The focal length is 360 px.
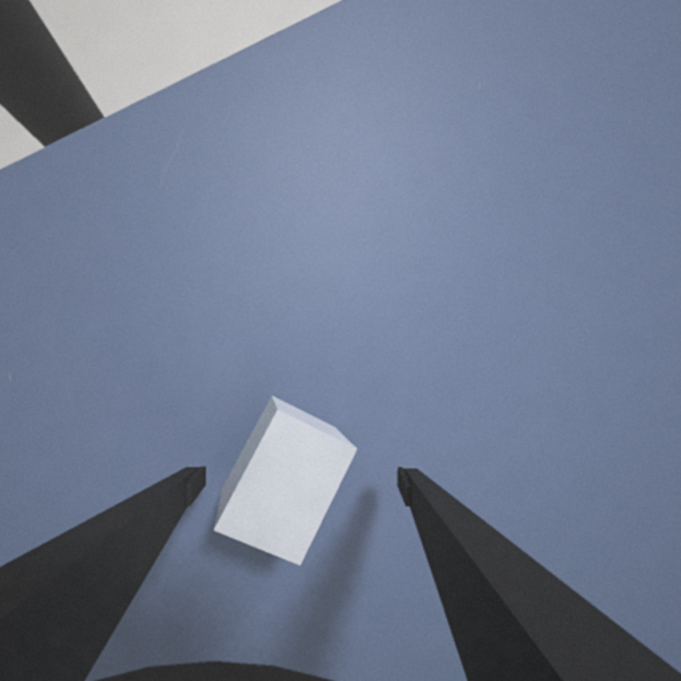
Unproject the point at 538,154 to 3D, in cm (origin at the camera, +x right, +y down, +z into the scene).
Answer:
(10.5, -9.9, 19.1)

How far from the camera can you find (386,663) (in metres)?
0.167

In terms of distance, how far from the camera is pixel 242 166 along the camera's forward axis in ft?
0.505

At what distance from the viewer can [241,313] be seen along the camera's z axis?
0.153 metres

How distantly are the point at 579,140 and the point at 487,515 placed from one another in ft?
0.679

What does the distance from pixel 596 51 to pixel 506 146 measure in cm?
8.7

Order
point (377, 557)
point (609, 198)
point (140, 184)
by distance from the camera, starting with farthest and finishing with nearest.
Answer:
point (609, 198)
point (377, 557)
point (140, 184)

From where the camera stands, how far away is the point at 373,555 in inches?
6.54

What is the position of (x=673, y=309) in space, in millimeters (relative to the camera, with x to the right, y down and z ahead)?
(195, -19, 213)

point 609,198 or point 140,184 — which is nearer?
point 140,184

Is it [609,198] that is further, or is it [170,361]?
[609,198]

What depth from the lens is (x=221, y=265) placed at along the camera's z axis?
0.151 metres

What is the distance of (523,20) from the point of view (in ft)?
0.625

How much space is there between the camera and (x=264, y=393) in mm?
155

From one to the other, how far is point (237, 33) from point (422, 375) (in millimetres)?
982

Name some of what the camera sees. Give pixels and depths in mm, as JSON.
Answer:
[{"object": "block", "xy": [283, 482], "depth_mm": 122}]

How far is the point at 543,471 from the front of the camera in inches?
7.45

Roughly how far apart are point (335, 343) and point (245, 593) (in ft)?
0.370
